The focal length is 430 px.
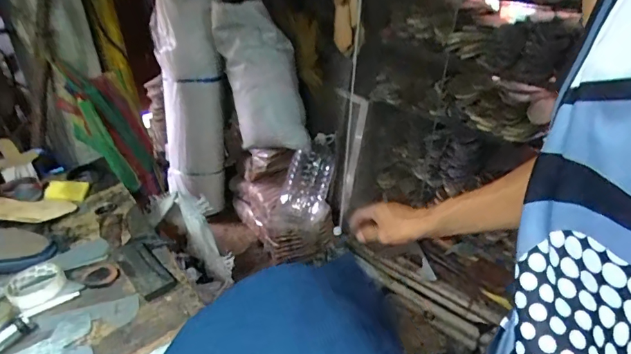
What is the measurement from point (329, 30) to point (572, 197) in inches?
80.65

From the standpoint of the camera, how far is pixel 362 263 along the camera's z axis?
1.81 m

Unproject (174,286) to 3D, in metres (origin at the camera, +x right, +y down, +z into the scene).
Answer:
(-0.229, 0.177, 0.699)

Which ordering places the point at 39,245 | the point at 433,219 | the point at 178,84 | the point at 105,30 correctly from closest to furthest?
the point at 433,219, the point at 39,245, the point at 105,30, the point at 178,84

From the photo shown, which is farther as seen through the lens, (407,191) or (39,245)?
(407,191)

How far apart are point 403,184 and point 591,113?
66.95 inches

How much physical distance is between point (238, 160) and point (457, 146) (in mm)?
1182

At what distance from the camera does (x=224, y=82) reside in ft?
7.36

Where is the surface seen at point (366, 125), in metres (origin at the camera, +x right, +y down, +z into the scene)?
(0.223, -0.226, 1.902)

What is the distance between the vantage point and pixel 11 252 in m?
0.83

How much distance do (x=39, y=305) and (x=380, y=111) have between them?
5.009ft

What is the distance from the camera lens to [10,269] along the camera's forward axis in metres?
0.80

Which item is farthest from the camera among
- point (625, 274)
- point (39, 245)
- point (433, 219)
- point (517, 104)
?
point (517, 104)

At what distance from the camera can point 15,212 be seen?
2.971ft

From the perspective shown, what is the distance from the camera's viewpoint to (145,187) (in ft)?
3.78

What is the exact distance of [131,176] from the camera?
1.09 meters

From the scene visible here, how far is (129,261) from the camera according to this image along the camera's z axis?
743 millimetres

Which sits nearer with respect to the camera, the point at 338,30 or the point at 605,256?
the point at 605,256

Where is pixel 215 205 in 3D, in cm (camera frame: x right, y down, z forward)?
(-53.0, 15.2, 229.6)

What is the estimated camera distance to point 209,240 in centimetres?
115.4

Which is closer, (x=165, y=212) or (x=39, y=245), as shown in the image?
(x=39, y=245)

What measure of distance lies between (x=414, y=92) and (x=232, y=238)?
3.692 ft

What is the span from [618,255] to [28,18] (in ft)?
4.43
